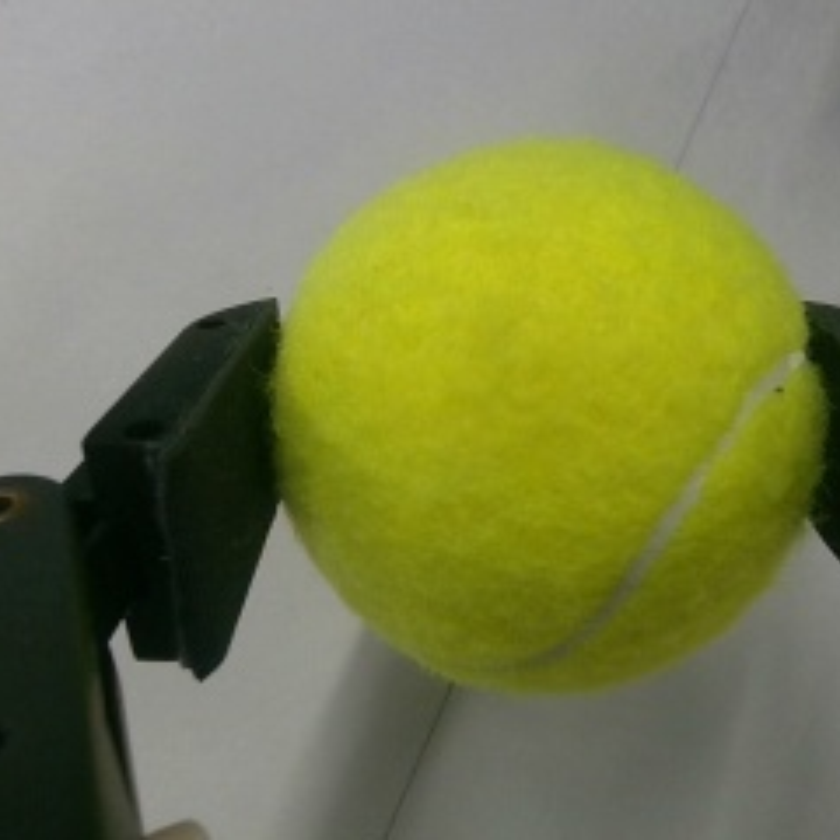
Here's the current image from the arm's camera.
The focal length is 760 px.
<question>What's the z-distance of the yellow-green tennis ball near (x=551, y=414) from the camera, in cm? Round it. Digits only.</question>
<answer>8</answer>
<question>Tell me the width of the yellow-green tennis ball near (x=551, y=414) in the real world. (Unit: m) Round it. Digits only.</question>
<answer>0.07</answer>
